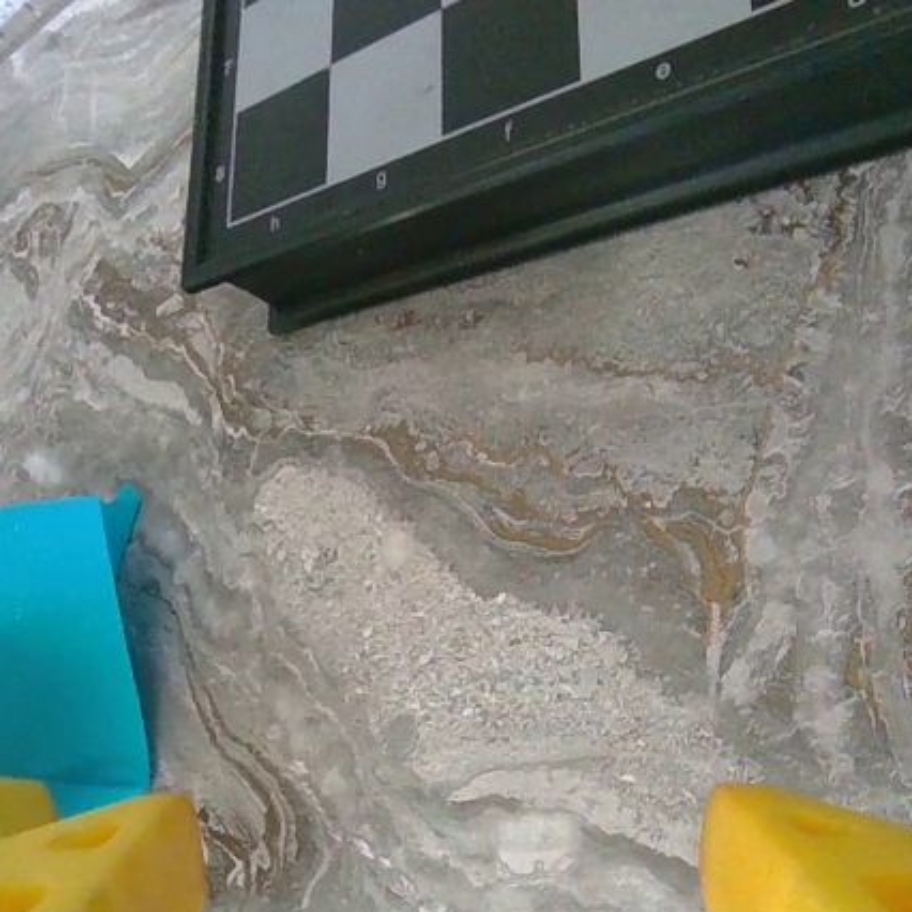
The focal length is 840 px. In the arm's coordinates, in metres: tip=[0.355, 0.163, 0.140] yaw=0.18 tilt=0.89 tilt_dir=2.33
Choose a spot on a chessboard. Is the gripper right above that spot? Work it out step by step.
Chessboard: pixel (463, 86)
Spot straight below the gripper: (749, 780)
Gap right in the image ≈ -0.040 m
Gap up in the image ≈ 0.177 m
Image right, in the arm's axes = (cos(yaw), sin(yaw)) = (cos(0.18), sin(0.18)) = (0.984, 0.179)
Image up, in the arm's axes = (-sin(yaw), cos(yaw)) = (-0.179, 0.984)
Move = gap right × image right + gap up × image up = -0.040 × (0.984, 0.179) + 0.177 × (-0.179, 0.984) = (-0.071, 0.167) m
Goal = tip + move = (0.355, 0.163) + (-0.071, 0.167) = (0.284, 0.330) m
Distance to move = √((-0.071)² + 0.167²) = 0.181 m
Lined up (within 0.02 m)? 0.181 ≥ 0.02, so no
